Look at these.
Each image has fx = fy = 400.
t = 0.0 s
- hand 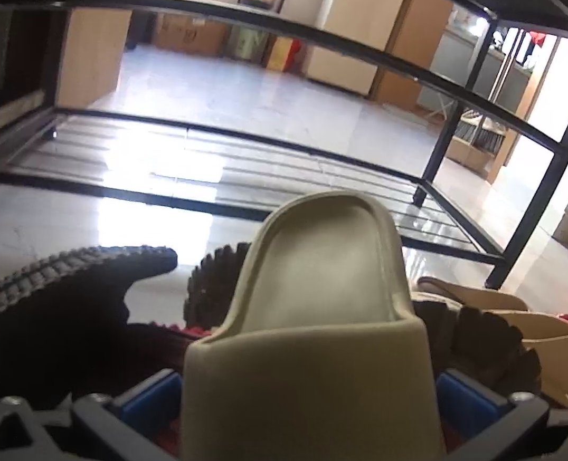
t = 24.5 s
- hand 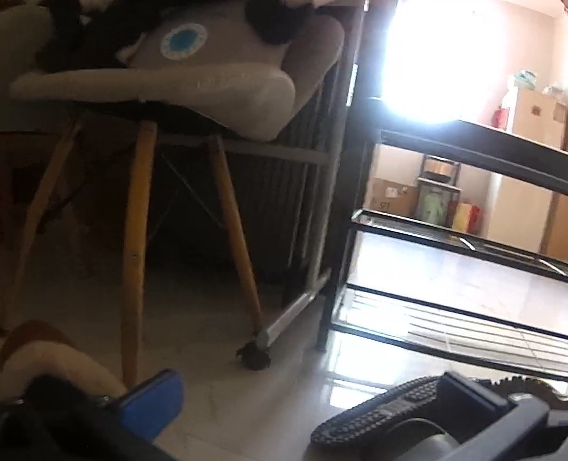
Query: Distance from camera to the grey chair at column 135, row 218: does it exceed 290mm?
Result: yes
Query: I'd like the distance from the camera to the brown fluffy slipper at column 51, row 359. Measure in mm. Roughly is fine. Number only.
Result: 344
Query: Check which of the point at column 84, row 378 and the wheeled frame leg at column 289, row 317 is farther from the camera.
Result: wheeled frame leg at column 289, row 317
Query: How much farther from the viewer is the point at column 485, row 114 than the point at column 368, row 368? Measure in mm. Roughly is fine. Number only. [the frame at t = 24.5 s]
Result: 2224
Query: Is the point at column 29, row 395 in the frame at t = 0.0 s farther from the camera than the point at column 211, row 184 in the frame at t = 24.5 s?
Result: no
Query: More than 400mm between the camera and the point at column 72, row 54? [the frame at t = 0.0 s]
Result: yes
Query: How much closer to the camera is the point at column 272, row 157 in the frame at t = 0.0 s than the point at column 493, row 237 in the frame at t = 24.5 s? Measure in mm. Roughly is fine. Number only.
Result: 1911
